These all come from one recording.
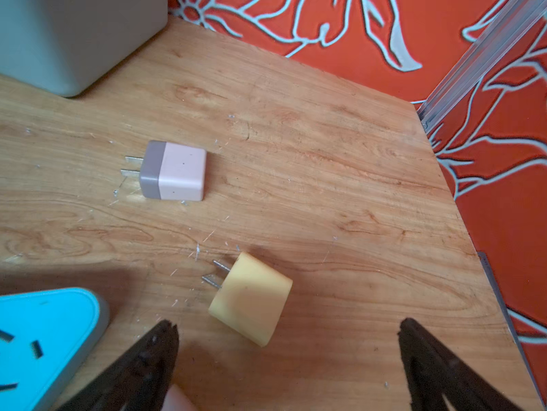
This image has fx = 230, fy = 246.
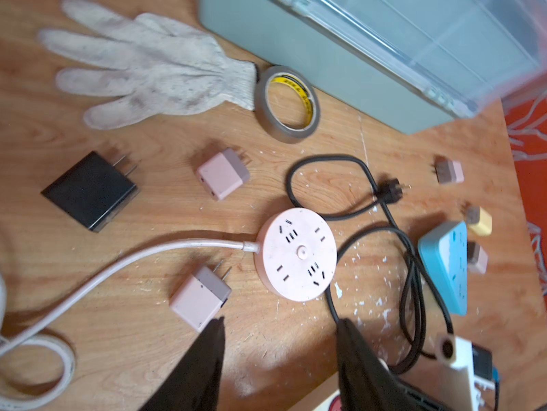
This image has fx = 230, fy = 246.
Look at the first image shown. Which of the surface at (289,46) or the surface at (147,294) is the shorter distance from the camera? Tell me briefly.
That would be the surface at (147,294).

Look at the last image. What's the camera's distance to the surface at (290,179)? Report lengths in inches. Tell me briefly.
12.1 inches from the camera.

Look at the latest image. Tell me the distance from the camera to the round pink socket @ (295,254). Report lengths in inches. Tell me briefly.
The camera is 10.5 inches from the round pink socket @ (295,254).

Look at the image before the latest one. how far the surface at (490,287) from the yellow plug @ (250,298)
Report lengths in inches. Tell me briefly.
Somewhere around 10.8 inches.

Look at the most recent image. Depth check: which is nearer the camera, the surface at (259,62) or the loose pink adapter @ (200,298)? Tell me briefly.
Pretty sure it's the loose pink adapter @ (200,298).

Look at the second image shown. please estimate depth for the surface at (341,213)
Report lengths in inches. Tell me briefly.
Looks like 13.5 inches.

